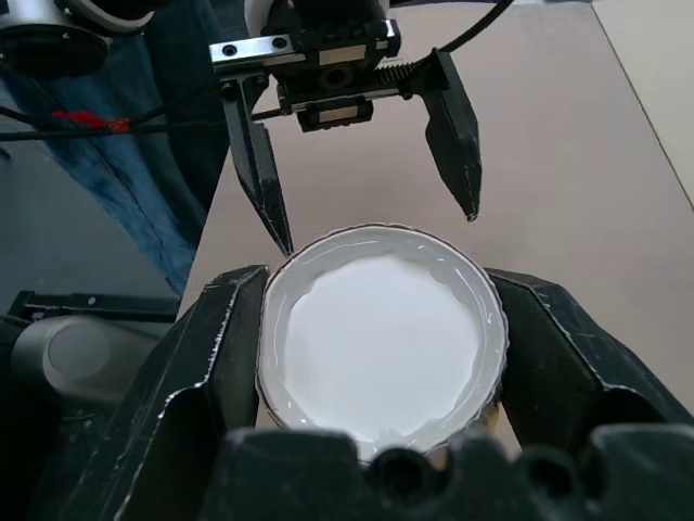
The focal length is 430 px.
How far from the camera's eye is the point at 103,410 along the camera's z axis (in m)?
0.41

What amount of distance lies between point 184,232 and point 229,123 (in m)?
0.76

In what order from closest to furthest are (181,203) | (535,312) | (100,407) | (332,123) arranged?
1. (535,312)
2. (332,123)
3. (100,407)
4. (181,203)

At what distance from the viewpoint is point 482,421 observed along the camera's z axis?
7.7 centimetres

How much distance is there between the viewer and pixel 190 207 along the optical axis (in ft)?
2.75

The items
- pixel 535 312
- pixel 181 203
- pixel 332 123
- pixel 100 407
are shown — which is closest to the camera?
pixel 535 312

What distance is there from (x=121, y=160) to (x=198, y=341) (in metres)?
0.78

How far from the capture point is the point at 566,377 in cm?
6.7

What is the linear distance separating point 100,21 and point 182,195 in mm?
563

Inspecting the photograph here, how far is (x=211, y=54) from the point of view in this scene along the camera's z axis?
16.0 cm

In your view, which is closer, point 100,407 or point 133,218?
point 100,407

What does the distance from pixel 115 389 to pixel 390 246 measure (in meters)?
0.41

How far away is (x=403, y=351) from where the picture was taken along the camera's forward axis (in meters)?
0.09

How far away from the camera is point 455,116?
0.571ft

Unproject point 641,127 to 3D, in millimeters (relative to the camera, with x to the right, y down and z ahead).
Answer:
(273, -120, 387)

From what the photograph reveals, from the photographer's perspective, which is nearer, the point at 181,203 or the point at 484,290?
the point at 484,290

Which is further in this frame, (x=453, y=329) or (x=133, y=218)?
(x=133, y=218)

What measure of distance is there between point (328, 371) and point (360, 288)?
0.065ft

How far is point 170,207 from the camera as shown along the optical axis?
814 mm

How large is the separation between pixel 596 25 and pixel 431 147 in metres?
0.44

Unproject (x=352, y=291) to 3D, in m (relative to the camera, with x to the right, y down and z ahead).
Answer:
(0.003, 0.007, 0.097)

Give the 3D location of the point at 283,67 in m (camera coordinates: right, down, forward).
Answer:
(-0.023, -0.076, 0.171)

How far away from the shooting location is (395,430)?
0.08 m
